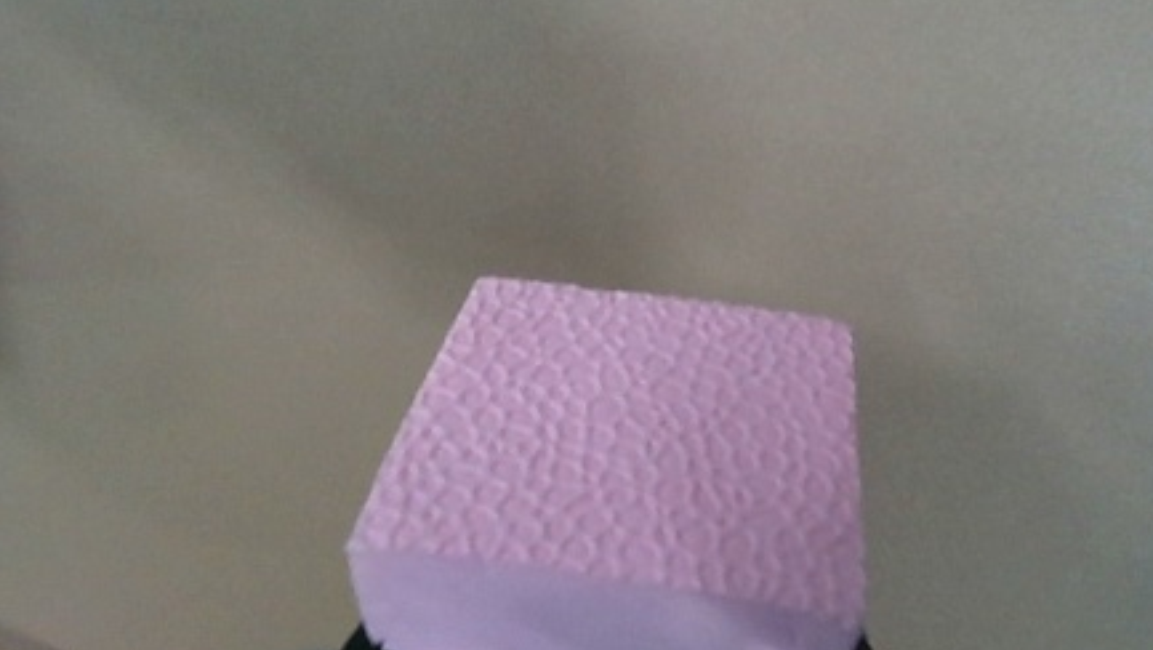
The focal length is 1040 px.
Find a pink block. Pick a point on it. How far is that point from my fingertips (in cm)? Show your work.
Where the fingertips would meet: pixel (622, 638), depth ≈ 16.4 cm
Pink block: pixel (605, 550), depth ≈ 11.7 cm
Forward = object depth − fingertip depth = 11.7 − 16.4 = -4.7 cm
Right of the fingertips ≈ 0.1 cm
Down from the fingertips ≈ -2.8 cm
Distance = √(forward² + right² + down²) = √((-4.7)² + 0.1² + (-2.8)²) = 5.5 cm
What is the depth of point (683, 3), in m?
0.250
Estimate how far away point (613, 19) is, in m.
0.254
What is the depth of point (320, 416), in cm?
29.7
